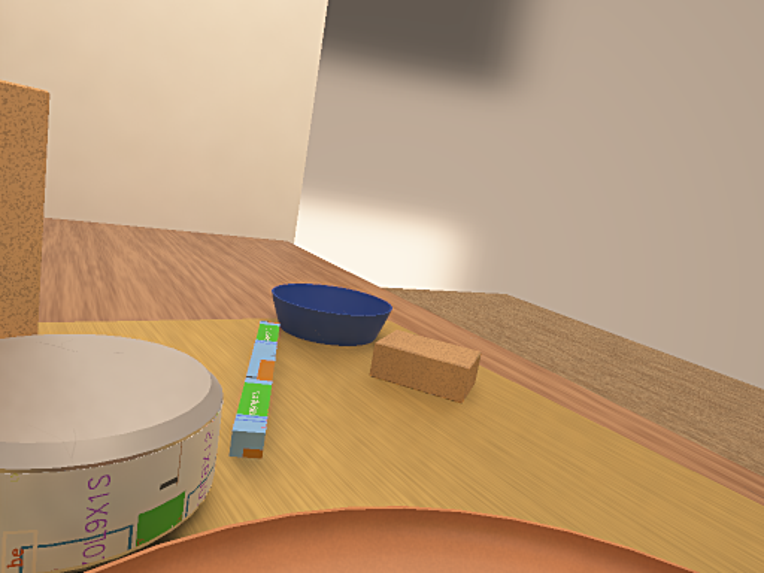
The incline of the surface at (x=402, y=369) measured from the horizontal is 90 deg.
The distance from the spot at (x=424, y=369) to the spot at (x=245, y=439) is 11.6 centimeters.
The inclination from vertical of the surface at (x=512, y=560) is 54 deg.
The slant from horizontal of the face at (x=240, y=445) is 90 deg.
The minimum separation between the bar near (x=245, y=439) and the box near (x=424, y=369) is 5.2 centimeters.
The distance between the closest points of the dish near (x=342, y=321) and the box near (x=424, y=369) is 2.1 centimeters.
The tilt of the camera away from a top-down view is 79 deg.
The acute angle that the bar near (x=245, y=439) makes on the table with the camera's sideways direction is 81 deg.
